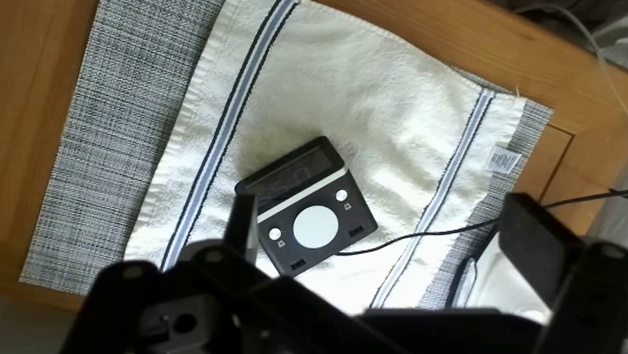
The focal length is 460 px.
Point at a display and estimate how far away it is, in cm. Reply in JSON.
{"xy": [294, 174], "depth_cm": 41.1}
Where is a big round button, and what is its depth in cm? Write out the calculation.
Location: (316, 226)
Edges: (299, 242), (331, 211)
Size in the image = sqrt((331 - 299)^2 + (242 - 211)^2) = 45 px
Physical size: about 4.0 cm
Depth = focal length * physical size / size in the image = 460 * 4.0 / 45 = 40.9 cm
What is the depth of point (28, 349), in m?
0.42
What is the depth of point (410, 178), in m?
0.47
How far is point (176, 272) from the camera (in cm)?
11.6
